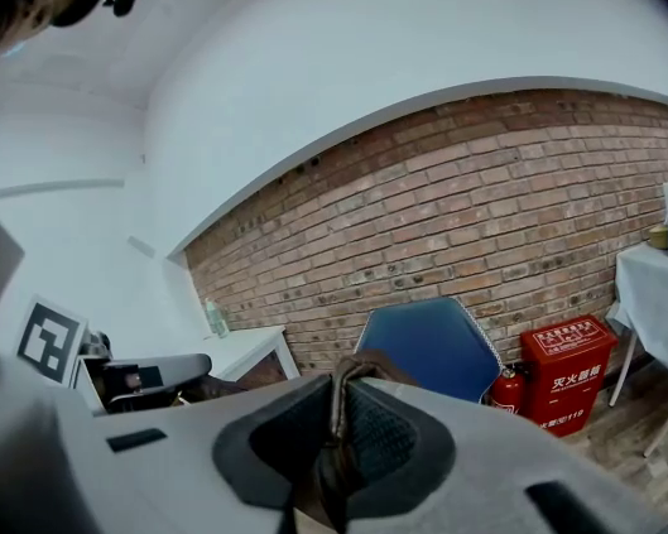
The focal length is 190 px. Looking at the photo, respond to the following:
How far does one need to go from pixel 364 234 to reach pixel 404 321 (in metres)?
0.360

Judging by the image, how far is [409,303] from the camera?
1.813 feet

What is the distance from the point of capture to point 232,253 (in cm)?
103.3

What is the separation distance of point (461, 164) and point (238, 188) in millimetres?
879

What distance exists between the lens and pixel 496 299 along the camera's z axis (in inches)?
22.26

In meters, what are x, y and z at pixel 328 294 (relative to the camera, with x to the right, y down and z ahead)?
(-0.023, 0.122, 0.830)

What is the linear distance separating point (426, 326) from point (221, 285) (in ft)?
3.858

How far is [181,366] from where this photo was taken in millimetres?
148

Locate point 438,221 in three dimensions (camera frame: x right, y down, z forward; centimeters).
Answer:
(36.7, -16.5, 61.6)

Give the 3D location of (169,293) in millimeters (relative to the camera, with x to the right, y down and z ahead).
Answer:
(-1196, 171, 1133)

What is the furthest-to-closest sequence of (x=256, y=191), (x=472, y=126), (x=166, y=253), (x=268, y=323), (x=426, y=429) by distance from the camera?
1. (x=166, y=253)
2. (x=268, y=323)
3. (x=256, y=191)
4. (x=472, y=126)
5. (x=426, y=429)

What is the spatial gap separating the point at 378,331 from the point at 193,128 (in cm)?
142.0

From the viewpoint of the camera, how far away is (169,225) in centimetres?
106.0

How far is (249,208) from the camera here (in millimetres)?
935

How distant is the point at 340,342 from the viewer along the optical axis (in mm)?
849

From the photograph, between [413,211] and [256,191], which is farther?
[256,191]

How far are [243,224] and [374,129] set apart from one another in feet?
2.537

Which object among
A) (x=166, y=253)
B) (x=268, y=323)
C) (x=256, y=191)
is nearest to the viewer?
(x=256, y=191)

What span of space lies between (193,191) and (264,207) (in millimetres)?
455

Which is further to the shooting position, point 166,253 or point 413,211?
point 166,253

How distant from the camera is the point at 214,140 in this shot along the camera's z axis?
0.780 metres

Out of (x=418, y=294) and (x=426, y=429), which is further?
(x=418, y=294)

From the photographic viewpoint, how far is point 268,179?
0.771 meters
